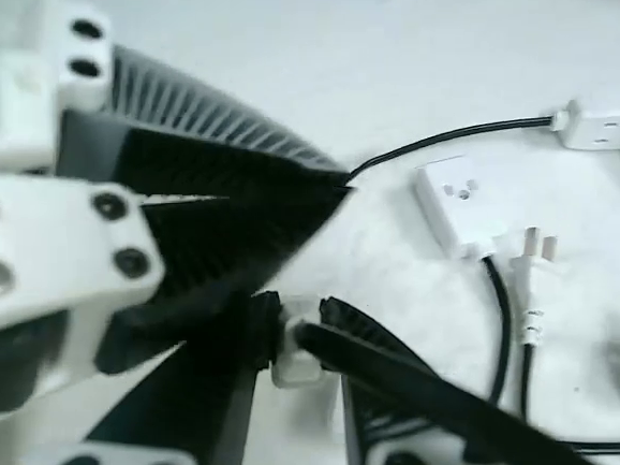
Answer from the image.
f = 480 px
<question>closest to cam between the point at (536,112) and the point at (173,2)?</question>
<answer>the point at (536,112)</answer>
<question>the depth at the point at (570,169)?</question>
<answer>around 26.7 centimeters</answer>
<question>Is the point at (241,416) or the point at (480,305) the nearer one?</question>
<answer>the point at (241,416)</answer>
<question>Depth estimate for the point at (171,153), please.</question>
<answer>around 10.4 centimeters</answer>
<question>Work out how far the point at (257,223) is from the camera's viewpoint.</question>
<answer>around 11.1 centimeters</answer>
